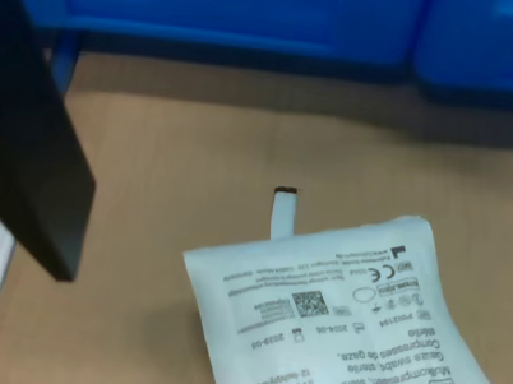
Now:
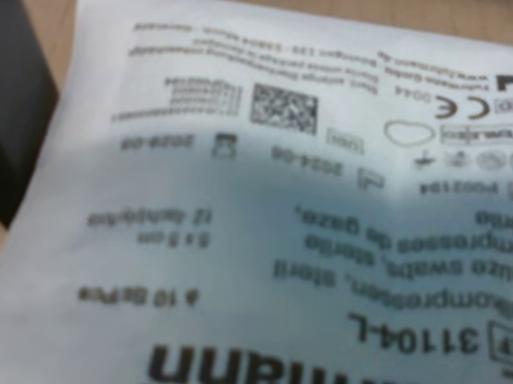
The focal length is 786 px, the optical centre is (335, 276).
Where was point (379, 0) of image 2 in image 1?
[389, 170]
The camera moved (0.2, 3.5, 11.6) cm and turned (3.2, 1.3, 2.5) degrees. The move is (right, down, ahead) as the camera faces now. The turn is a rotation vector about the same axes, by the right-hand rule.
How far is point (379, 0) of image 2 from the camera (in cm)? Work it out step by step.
Match in image 1: (389, 170)
Lens distortion: small
Without the rotation = (389, 170) rotated by (-3.2, -1.3, -2.5) degrees = (367, 213)
Parallax in y = 213 - 0 = 213 px
Pixels from centre = 213 - 276 = -63 px
Depth = (focal length · move down - pixels from centre · move ahead) / parallax = (786 · 3.5 - (-63) · 11.6) / 213 = (2751 - (-730.8)) / 213 = 3481.8 / 213 = 16.3 cm
